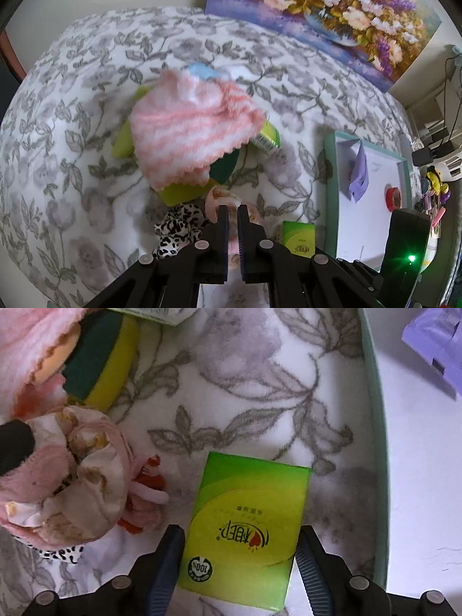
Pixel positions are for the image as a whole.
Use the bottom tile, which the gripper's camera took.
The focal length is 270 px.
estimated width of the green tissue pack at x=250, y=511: 0.04 m
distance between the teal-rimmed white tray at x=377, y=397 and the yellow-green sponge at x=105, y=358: 0.15 m
